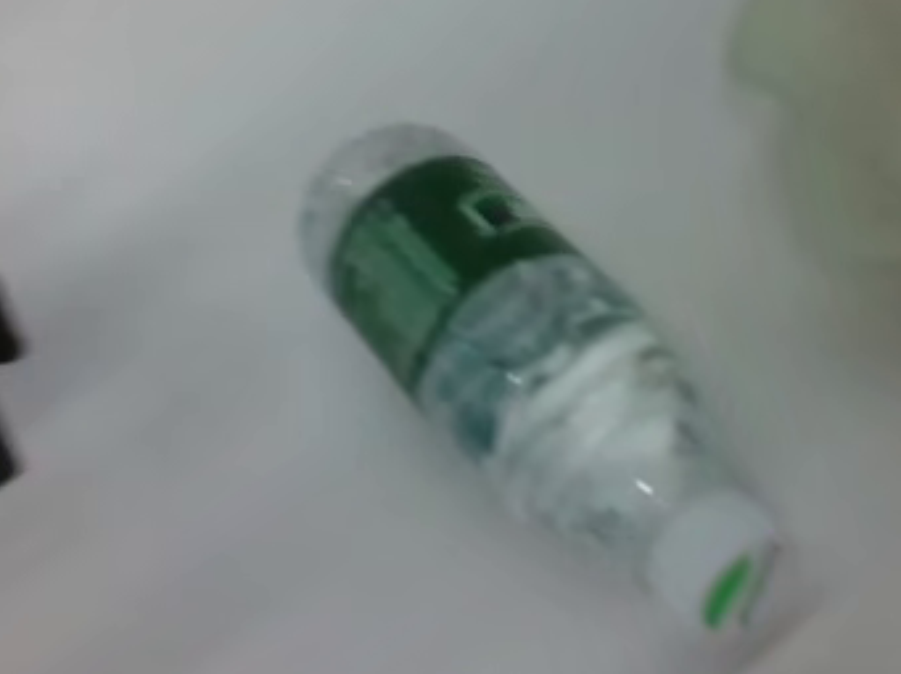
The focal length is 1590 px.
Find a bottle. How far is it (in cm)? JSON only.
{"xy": [521, 366], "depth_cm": 38.7}
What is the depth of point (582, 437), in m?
0.375
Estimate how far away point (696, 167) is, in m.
0.489
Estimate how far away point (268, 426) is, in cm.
47.5
